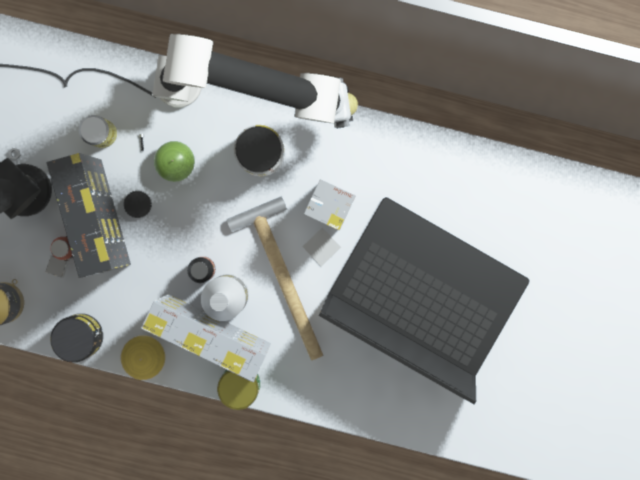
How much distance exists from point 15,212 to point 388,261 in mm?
680

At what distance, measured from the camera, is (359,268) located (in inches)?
125.10

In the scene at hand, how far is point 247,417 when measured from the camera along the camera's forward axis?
13.495 ft

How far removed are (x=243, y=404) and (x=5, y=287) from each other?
1.547 ft

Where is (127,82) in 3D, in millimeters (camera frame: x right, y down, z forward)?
(-353, -289, 3187)

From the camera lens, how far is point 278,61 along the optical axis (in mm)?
4105

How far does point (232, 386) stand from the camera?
3083 millimetres

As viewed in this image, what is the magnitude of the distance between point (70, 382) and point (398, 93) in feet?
3.390

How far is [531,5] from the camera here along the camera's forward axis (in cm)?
410.3

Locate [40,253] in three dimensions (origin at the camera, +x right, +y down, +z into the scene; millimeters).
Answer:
(-513, 25, 3190)

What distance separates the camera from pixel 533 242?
3190 mm

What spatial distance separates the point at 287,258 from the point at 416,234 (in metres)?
0.240

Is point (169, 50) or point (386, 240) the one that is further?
point (386, 240)

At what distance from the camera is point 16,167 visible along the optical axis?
9.880 ft

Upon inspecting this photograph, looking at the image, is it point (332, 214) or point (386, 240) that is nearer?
point (332, 214)

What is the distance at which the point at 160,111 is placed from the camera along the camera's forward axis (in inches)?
125.50

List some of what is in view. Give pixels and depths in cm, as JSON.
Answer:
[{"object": "hammer", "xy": [278, 266], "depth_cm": 316.5}, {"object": "box", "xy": [329, 204], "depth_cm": 298.7}]

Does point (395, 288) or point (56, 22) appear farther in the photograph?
point (56, 22)
